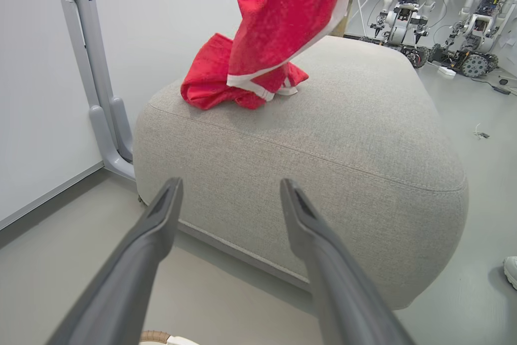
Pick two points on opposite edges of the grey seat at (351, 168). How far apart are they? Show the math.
Actual size: about 51.2 cm
Opposite edges: (136, 121), (468, 195)
Apparent size = sqrt((468 - 136)^2 + (195 - 121)^2) = 340 px
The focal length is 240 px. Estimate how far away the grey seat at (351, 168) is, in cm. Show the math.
Depth = focal length * actual size / apparent size = 240 * 51.2 / 340 = 36.1 cm
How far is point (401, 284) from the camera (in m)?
0.34
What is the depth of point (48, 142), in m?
0.54
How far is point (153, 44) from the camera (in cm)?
72.2
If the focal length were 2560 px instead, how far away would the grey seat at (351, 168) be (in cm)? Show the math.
Depth = focal length * actual size / apparent size = 2560 * 51.2 / 340 = 385.5 cm
